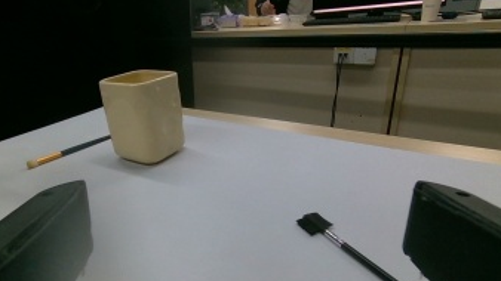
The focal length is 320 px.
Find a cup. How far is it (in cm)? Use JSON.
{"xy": [140, 93], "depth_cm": 38.4}
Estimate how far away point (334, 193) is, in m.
0.34
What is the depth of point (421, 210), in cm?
8.0
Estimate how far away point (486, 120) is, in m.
1.23
